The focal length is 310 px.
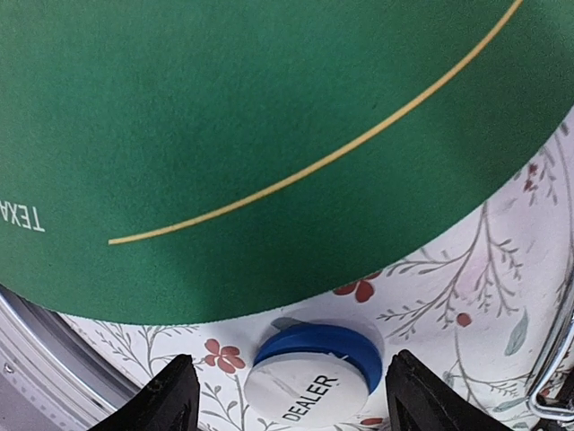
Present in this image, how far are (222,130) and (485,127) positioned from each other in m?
0.073

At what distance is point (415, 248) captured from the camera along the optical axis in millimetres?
85

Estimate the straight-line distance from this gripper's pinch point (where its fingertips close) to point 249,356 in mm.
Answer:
23

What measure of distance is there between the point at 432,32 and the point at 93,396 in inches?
9.36

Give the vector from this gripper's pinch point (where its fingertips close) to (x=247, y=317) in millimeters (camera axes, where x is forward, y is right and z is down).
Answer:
(9, -16, -16)

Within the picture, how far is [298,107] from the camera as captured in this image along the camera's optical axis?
75 mm

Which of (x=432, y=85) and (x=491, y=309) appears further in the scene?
(x=491, y=309)

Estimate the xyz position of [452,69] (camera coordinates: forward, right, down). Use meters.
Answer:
(0.067, 0.043, -0.038)

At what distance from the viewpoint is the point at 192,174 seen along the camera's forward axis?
83 millimetres

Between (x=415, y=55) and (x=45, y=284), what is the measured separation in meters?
0.166

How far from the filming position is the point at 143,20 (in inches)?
2.70

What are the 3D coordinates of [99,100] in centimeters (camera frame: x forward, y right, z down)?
(7.7, -5.8, -3.5)

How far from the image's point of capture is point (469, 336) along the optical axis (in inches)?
3.88

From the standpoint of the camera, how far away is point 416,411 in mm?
71

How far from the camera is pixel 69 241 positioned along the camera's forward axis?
96mm

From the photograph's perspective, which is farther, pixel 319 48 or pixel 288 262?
pixel 288 262

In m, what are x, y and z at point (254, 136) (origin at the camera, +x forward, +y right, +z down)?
(0.078, -0.009, -0.020)

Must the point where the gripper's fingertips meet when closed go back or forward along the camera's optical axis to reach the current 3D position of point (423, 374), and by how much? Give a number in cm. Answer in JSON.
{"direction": "back", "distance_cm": 2.1}

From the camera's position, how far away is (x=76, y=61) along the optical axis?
73mm

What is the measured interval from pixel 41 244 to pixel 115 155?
0.199ft

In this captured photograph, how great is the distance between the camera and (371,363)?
9.6 centimetres

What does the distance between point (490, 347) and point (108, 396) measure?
0.207 meters

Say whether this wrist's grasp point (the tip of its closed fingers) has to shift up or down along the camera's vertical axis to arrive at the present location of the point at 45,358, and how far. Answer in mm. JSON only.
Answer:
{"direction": "down", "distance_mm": 38}

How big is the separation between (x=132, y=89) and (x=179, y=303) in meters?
0.072
